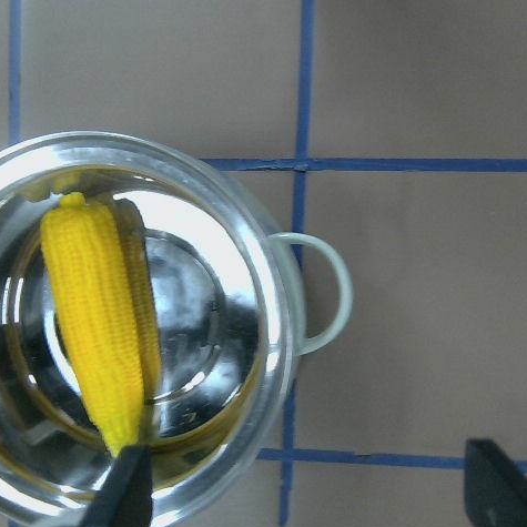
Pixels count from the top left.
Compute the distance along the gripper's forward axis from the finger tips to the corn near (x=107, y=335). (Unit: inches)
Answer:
Around 7in
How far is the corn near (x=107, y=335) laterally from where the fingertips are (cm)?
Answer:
12cm left
